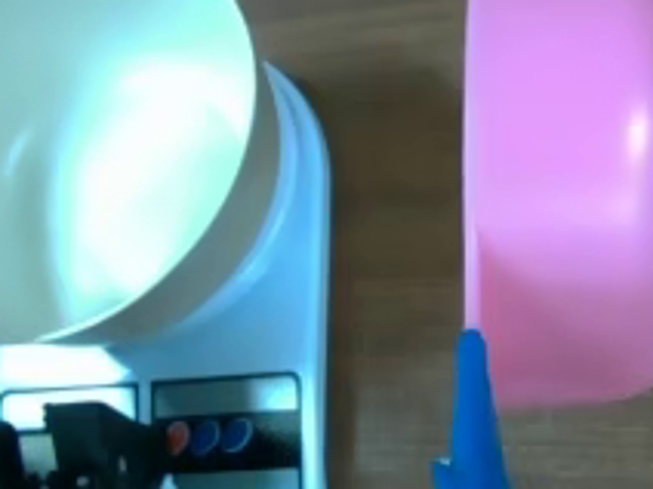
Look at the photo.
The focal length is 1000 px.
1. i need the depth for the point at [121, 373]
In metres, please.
It's 0.438 m away.
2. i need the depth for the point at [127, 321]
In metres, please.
It's 0.372 m away.
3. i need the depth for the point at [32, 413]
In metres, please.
It's 0.450 m away.
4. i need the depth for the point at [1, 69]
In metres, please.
It's 0.451 m away.
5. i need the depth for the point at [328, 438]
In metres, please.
It's 0.418 m away.
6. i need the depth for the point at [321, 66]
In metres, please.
It's 0.485 m away.
